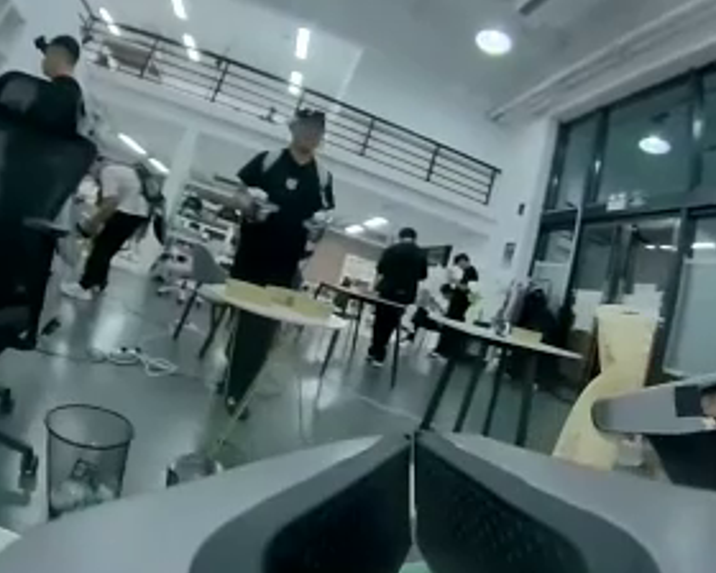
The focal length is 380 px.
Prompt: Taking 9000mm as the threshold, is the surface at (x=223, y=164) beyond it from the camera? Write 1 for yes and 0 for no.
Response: 0

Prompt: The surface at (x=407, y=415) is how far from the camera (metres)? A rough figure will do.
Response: 2.73m

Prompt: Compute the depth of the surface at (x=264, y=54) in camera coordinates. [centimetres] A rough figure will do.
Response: 655cm

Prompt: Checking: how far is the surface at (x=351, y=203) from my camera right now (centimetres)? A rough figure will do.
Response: 644cm

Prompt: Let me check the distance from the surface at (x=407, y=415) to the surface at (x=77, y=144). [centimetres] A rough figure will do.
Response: 249cm

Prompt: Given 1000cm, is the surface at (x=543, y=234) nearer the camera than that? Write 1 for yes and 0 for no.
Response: 1

